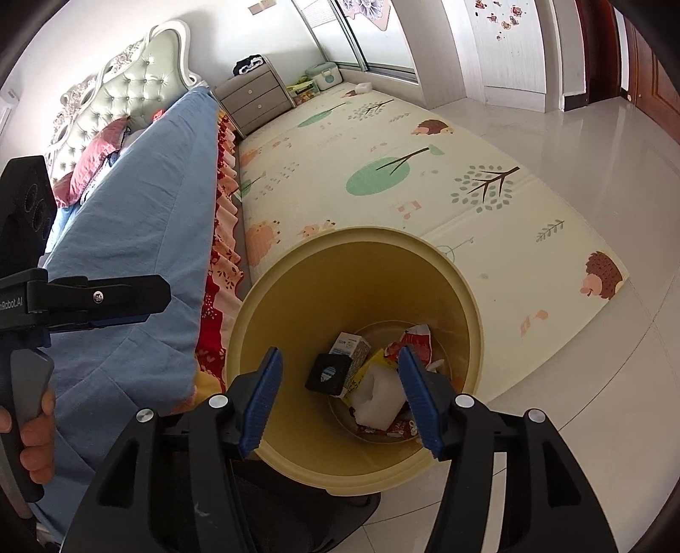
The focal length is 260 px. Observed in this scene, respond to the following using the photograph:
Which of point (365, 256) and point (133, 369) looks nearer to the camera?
point (133, 369)

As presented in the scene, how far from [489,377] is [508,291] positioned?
18.0cm

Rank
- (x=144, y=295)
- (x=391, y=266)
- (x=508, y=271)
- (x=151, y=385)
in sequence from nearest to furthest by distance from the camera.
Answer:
1. (x=144, y=295)
2. (x=151, y=385)
3. (x=391, y=266)
4. (x=508, y=271)

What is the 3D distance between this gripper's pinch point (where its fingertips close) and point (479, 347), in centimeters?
13.7

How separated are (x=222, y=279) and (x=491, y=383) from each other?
0.608 m

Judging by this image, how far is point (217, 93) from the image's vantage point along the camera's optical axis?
1.201 m

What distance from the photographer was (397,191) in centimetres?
69.8

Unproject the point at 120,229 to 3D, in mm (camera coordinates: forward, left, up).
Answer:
(302, 350, 92)

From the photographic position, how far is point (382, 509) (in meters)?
0.359

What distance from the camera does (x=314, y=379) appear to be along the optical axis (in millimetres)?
423

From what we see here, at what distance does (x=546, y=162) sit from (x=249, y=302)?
0.906m

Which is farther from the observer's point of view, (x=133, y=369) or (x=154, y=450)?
(x=133, y=369)

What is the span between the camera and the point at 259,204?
937 millimetres

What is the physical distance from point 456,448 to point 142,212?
21.05 inches

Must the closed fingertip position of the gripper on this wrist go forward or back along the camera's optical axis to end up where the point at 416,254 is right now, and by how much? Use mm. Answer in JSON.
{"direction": "forward", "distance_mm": 142}

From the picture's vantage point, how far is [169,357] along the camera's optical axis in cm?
27.1

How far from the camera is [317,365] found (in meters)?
0.441

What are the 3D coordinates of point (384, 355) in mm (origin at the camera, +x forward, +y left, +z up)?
(432, -80, -118)

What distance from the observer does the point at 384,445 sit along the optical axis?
0.374m

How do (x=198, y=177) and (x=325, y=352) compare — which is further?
(x=198, y=177)

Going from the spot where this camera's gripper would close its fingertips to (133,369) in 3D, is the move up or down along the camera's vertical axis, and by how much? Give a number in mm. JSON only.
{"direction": "down", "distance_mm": 56}

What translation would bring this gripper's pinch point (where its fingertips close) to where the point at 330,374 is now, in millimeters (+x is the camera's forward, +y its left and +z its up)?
(288, 14, -109)

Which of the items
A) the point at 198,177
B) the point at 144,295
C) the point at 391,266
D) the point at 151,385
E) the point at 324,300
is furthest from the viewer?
the point at 198,177

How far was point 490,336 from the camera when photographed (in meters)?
0.432

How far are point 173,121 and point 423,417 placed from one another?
39.79 inches

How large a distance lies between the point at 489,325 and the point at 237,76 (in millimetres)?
1845

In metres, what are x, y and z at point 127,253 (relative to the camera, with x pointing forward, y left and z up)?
(0.300, 0.322, 0.050)
